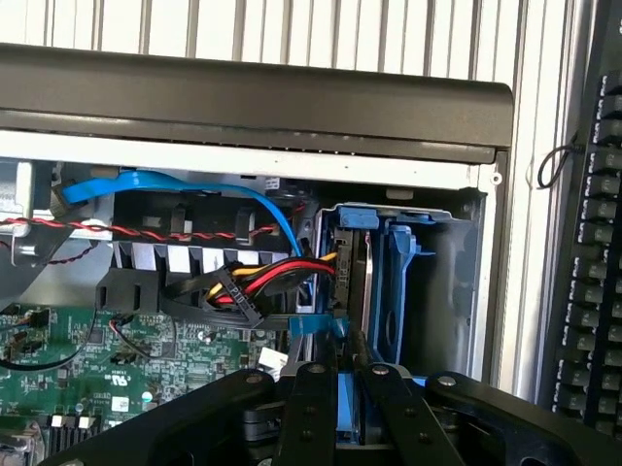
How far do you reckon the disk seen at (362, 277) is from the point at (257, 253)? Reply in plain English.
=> Roughly 7.4 cm in a straight line.
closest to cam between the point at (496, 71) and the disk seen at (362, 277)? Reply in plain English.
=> The disk seen at (362, 277) is nearer the lens.
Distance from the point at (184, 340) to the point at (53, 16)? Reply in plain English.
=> Just about 29.4 cm.
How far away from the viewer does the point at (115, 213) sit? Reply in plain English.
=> 22.1 cm or so.
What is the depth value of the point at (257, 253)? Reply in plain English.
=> I'd estimate 22.5 cm.
